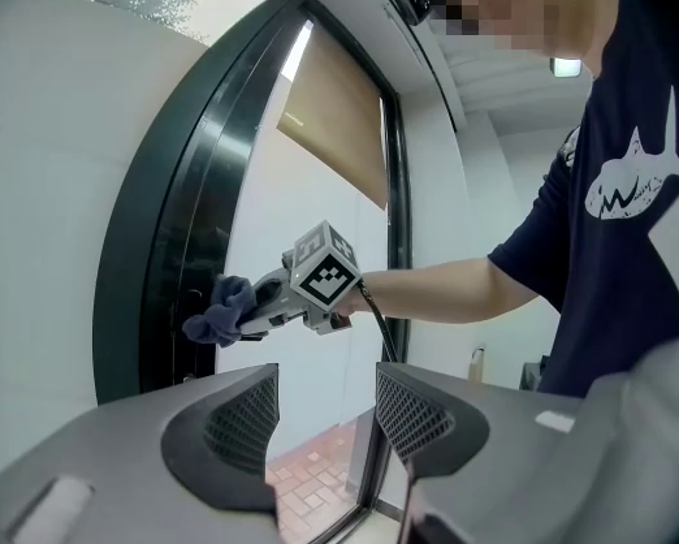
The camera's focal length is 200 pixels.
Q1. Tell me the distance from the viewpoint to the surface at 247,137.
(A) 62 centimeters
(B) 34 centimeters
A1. (B)

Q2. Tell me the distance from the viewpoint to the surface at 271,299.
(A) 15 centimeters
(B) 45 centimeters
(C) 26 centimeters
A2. (C)

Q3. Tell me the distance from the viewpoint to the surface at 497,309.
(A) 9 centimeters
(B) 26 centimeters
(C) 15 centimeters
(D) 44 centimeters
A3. (B)

